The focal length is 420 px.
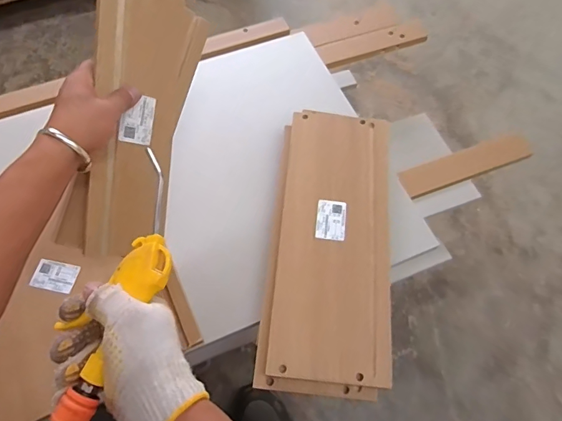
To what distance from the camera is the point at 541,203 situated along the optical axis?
102.6cm

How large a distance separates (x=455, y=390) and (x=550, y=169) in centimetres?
61.0

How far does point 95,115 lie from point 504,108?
1061 mm

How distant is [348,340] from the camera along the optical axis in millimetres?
515

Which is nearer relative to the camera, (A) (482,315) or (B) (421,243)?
(B) (421,243)

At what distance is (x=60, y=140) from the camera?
43.6cm

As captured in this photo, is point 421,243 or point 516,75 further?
point 516,75

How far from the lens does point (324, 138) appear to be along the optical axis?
0.649 meters

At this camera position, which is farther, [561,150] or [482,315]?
[561,150]

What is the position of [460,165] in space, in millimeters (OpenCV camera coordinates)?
(303, -76, 707)

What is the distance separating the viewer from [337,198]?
1.987 ft

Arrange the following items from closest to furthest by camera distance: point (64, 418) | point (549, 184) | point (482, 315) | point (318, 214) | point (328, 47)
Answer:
point (64, 418) < point (318, 214) < point (328, 47) < point (482, 315) < point (549, 184)

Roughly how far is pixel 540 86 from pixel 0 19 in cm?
159.0

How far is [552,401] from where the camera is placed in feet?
2.788

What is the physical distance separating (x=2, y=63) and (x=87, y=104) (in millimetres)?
991

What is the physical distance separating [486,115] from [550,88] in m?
0.257

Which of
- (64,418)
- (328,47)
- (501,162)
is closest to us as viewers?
(64,418)

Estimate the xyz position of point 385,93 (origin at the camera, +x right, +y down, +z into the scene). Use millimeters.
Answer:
(292, -325, 1165)

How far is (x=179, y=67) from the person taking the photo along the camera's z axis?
556mm

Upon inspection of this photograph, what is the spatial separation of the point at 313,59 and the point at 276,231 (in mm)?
390

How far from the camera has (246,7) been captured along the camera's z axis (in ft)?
4.225

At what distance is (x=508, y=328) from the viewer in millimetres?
901

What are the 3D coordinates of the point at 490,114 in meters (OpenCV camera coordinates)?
(0.562, -0.257, 1.123)
